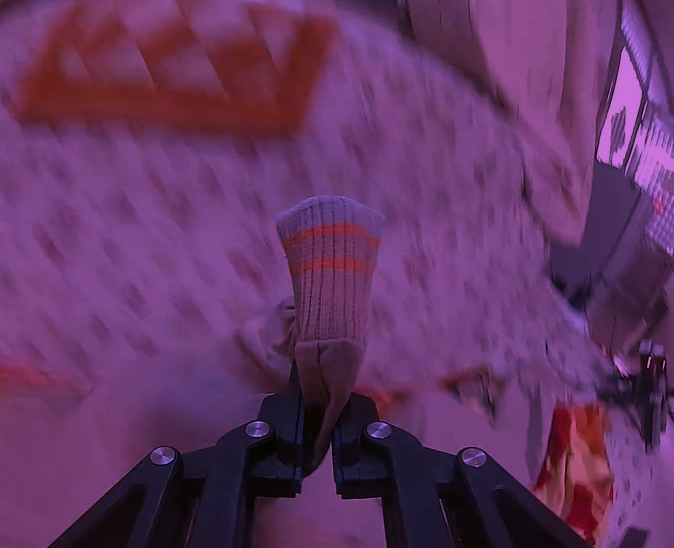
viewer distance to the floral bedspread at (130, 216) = 27.9 cm
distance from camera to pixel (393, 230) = 46.0 cm
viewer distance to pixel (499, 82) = 51.6 cm
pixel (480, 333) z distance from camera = 54.6 cm
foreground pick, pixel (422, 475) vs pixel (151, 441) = pixel (422, 475)
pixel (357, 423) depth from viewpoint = 8.7 cm
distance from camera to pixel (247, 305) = 34.3 cm
